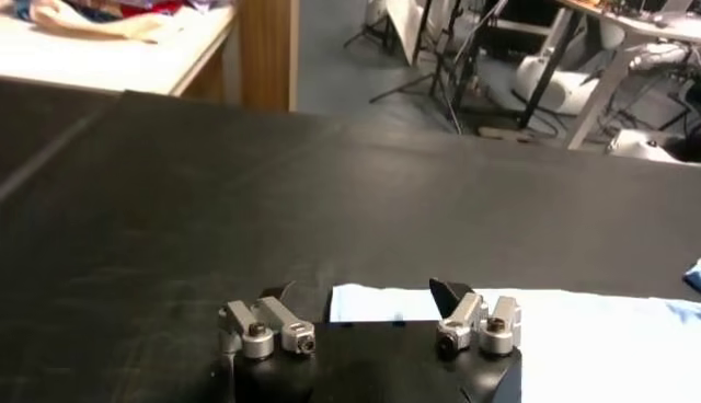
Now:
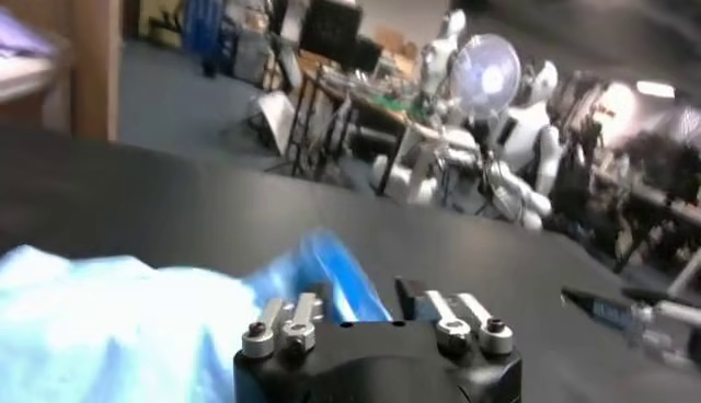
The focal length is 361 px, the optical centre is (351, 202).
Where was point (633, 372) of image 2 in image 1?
out of view
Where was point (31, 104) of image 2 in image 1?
[216, 57]
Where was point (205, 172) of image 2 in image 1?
[478, 157]
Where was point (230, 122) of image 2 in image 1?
[350, 30]
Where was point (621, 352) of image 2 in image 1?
out of view
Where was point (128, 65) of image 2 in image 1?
out of view
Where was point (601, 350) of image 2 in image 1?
out of view
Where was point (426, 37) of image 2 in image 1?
out of view
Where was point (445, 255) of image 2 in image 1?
out of view
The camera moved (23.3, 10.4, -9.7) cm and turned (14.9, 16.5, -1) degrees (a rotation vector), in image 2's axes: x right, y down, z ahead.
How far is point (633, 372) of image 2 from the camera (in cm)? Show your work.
Match in image 1: out of view, so can't triangulate
Depth by eye ~ 41.1 cm
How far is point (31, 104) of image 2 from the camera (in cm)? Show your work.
Match in image 1: (216, 57)
Lens distortion: small
Corrected for the turn = (216, 57) rotated by (-14.9, -16.5, 1) degrees = (97, 141)
Parallax in x = 97 - 31 = 66 px
Pixels from centre = 97 - 351 = -254 px
Depth = (focal length * move right - pixels from centre * move ahead) / parallax = (361 * 23.3 - (-254) * (-9.7)) / 66 = (8411.3 - 2463.8) / 66 = 5947.5 / 66 = 90.1 cm
